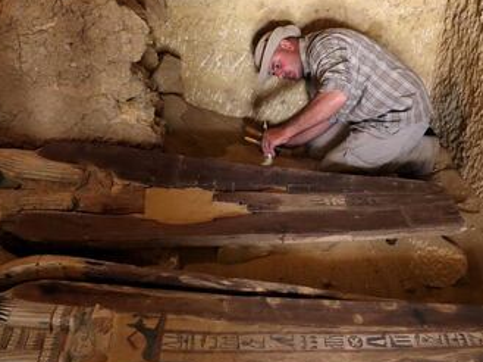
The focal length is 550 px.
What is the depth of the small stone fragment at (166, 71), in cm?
400.8
